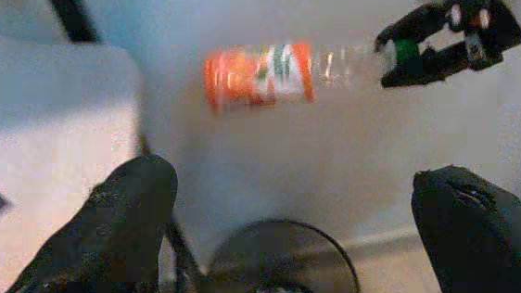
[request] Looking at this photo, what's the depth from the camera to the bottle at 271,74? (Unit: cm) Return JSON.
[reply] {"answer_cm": 33.5}
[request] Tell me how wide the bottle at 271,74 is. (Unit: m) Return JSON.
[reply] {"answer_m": 0.053}
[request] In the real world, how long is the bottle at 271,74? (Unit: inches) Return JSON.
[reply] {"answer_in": 6.7}
